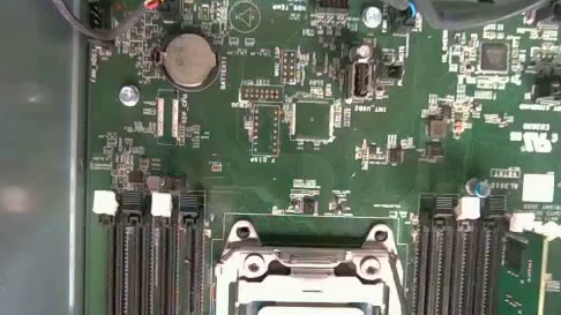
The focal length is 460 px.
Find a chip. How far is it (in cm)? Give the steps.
Position in the image: (494, 53)
Opposite edges: (494, 43), (494, 72)
Size in the image = 72 - 43 = 29 px
Physical size ~ 1.2 cm
Depth = focal length * physical size / size in the image = 460 * 1.2 / 29 = 19.0 cm
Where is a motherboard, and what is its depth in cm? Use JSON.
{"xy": [307, 155], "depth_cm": 18.7}
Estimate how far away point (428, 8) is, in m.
0.159
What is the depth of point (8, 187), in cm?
13.3
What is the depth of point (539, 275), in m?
0.161
